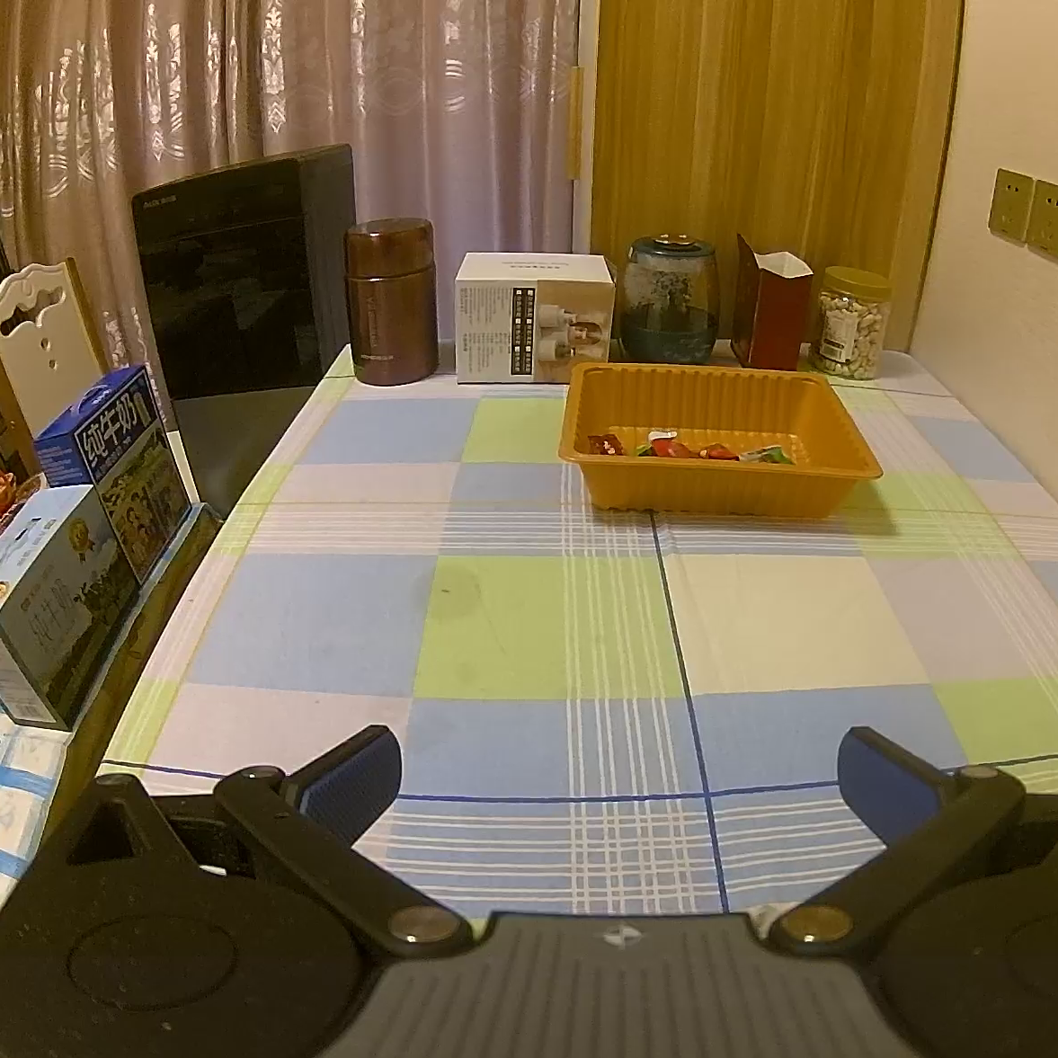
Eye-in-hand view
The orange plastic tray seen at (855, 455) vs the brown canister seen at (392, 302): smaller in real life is the brown canister.
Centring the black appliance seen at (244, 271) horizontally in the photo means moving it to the right.
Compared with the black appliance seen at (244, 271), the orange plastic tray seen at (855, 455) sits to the right in the photo.
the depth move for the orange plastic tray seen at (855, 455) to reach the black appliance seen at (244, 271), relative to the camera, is farther
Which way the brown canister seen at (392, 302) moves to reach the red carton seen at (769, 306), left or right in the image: right.
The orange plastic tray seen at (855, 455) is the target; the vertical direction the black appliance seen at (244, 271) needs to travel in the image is down.
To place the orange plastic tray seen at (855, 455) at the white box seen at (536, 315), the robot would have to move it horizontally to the left in the image.
